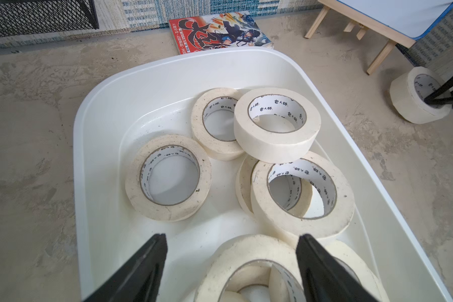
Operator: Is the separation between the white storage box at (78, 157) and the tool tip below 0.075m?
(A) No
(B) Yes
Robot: (A)
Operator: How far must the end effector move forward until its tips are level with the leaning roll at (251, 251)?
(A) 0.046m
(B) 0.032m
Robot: (B)
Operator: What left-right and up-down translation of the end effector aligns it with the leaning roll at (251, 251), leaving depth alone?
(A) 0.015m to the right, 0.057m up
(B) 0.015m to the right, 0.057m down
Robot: (B)
